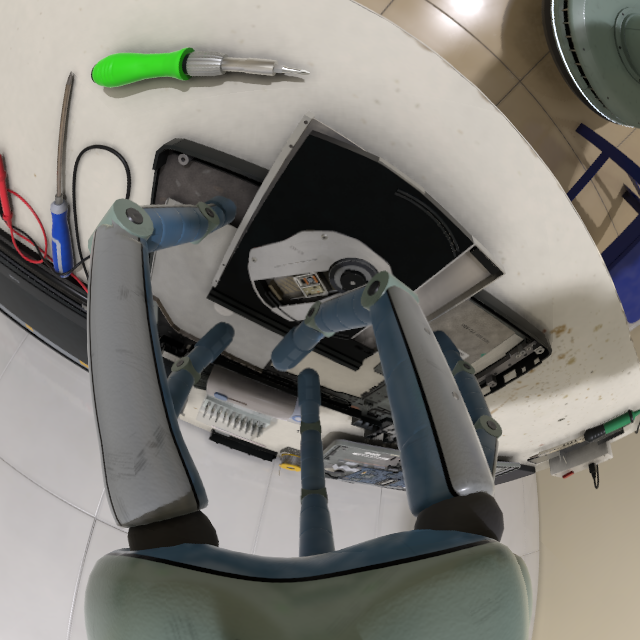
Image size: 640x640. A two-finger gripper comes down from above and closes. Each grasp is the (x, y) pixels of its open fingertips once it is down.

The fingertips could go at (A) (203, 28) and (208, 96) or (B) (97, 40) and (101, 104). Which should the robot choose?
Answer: A

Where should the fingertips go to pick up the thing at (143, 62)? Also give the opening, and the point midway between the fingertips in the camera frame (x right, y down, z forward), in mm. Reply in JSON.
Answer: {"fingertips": [[190, 96], [193, 29]], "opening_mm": 38, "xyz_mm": [-64, -127, 98]}

